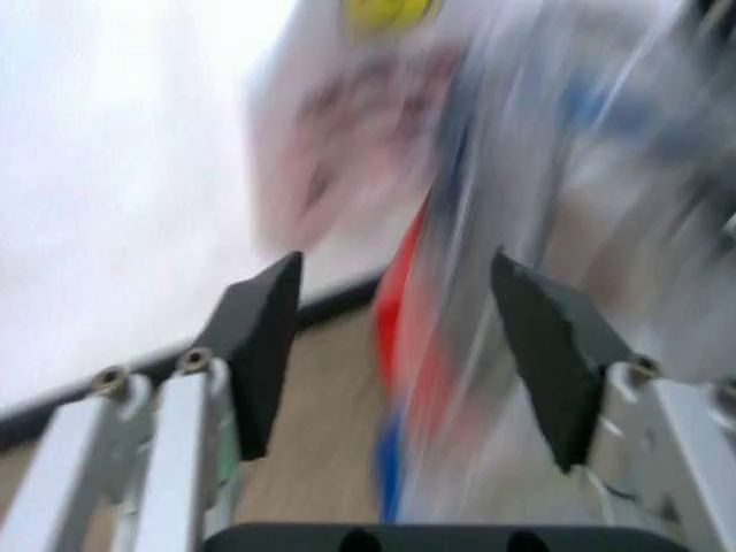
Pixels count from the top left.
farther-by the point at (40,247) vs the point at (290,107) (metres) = 0.052
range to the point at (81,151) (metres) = 0.333
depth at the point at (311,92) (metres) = 0.320
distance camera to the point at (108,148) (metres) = 0.340
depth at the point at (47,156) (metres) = 0.324
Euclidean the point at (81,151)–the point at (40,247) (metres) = 0.092
